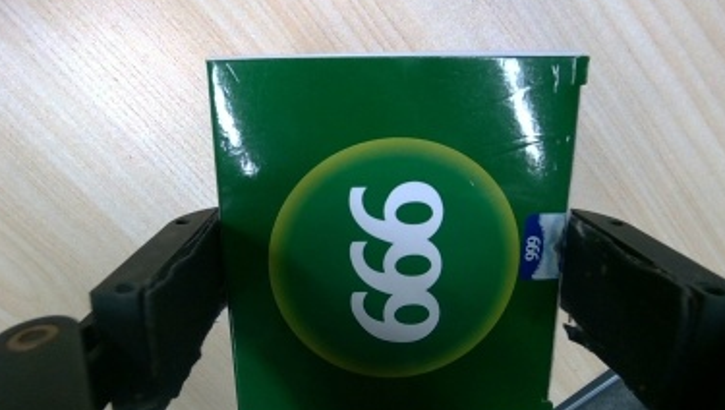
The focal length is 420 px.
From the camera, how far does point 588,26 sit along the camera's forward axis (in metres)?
0.157

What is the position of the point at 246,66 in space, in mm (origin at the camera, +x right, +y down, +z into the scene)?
(-19, -23, 70)

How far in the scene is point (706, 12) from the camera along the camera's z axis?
158mm

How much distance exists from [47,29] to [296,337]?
14.7cm

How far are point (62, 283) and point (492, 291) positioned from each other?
0.169 m

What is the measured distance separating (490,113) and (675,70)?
0.136 meters

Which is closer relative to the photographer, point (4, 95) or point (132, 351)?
point (132, 351)

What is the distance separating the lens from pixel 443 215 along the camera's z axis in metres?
0.078

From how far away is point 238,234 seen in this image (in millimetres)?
76

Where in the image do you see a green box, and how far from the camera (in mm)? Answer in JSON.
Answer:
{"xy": [395, 242], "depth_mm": 78}

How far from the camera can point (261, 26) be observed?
0.149 metres

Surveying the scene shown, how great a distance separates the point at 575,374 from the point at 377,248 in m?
0.160

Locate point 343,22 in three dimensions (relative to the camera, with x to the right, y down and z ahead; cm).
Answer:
(-0.7, -6.6, 15.1)

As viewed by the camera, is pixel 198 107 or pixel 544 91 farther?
pixel 198 107

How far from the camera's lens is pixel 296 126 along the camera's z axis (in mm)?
73

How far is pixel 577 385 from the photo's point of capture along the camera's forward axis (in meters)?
0.191

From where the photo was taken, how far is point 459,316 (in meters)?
0.082

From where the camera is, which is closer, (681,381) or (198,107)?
(681,381)
